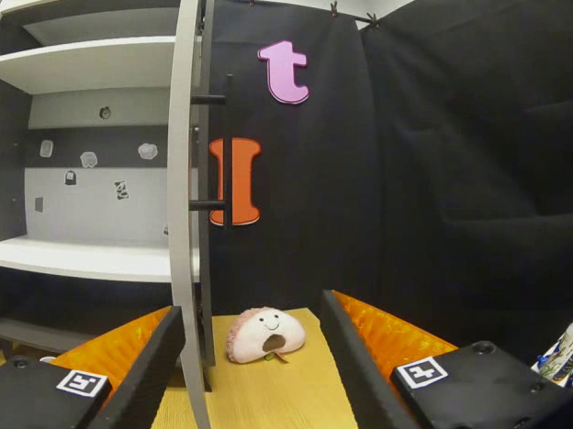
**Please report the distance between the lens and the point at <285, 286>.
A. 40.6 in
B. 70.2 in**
A.

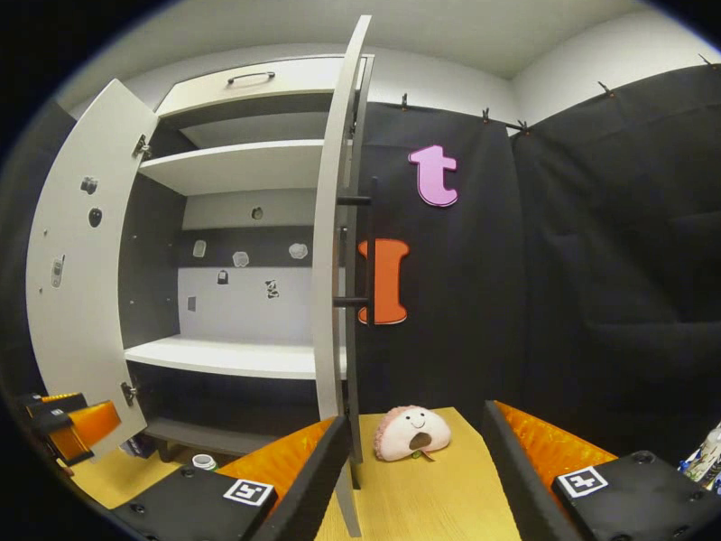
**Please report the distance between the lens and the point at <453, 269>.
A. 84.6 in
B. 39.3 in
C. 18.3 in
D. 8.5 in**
B.

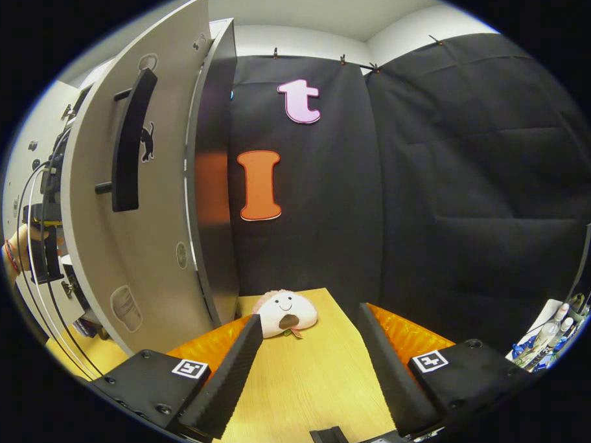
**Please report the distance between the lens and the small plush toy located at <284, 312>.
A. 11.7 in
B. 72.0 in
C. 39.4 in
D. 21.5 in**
D.

